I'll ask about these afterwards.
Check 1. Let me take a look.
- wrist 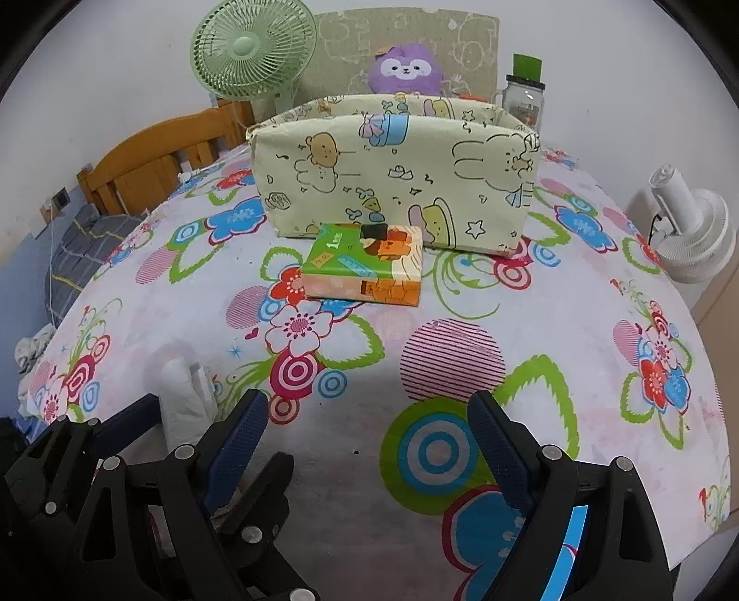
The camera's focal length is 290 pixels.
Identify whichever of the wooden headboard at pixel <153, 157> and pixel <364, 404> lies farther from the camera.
the wooden headboard at pixel <153, 157>
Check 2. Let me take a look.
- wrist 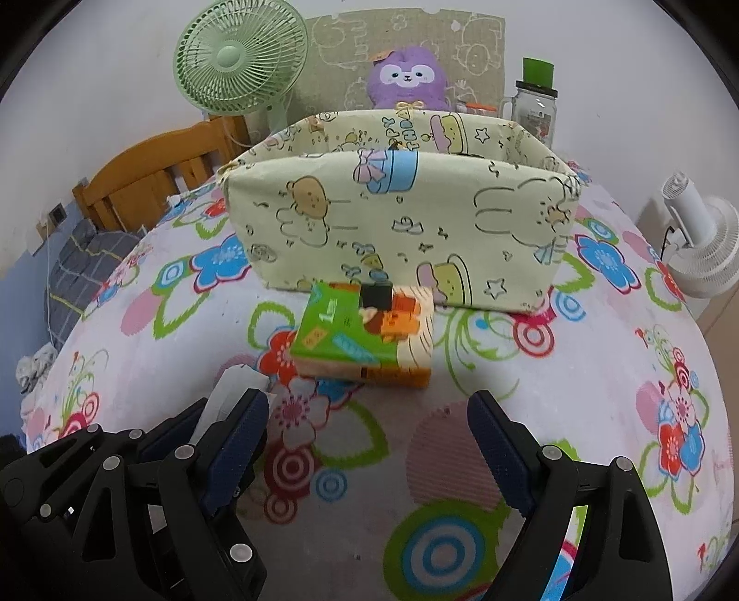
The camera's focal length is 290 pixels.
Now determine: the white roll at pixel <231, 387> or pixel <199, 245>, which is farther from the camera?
pixel <199, 245>
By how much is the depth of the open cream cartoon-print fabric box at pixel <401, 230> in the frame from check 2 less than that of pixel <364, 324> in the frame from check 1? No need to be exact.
3 cm
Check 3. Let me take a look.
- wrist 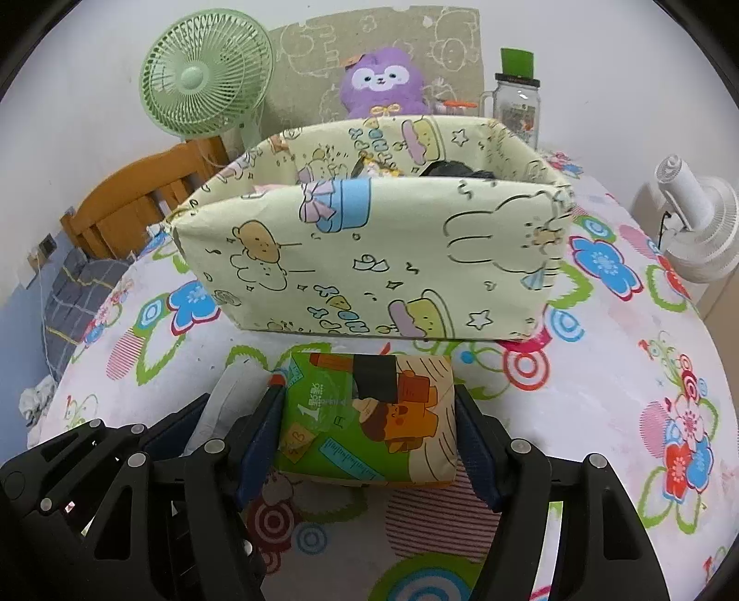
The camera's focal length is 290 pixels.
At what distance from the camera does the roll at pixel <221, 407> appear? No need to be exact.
11 cm
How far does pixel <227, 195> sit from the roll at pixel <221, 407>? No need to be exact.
13 cm
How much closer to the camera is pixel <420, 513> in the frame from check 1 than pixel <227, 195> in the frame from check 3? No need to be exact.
6 cm
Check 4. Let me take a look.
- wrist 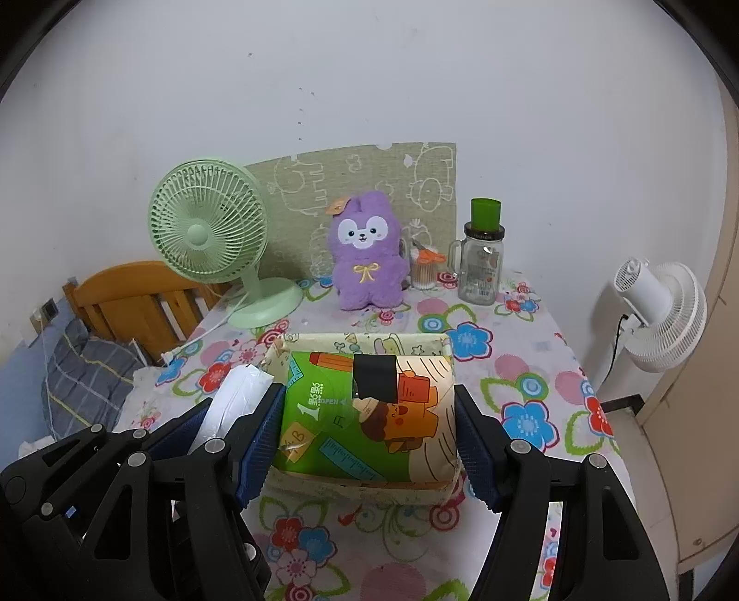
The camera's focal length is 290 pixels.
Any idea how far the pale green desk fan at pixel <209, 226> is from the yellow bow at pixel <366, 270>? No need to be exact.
27 cm
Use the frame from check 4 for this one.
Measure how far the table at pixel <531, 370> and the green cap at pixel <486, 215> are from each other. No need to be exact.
25 cm
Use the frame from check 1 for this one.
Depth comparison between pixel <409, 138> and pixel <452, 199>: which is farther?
pixel <452, 199>
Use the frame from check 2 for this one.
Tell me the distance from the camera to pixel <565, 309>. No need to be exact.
17 cm
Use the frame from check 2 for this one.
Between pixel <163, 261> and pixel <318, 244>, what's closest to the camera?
pixel <318, 244>
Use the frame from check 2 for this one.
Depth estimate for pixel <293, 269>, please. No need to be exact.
18 cm
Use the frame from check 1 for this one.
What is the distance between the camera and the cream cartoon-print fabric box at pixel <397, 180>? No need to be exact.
17 cm
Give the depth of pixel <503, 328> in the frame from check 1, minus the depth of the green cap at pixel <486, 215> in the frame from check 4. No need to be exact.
-26 cm
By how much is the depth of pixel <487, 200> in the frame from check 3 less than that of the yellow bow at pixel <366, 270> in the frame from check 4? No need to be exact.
40 cm
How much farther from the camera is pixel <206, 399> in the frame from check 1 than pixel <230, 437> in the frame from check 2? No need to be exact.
5 cm
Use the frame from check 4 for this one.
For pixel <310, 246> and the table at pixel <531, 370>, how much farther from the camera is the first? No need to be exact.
26 cm
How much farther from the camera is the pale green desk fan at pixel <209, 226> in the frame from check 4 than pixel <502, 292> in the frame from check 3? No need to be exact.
23 cm
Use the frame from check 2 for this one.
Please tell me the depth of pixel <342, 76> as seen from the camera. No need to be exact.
42 cm
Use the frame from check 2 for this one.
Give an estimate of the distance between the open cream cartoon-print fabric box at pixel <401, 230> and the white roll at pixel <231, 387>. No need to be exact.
11 cm
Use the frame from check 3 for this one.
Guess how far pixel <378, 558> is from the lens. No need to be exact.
9 cm
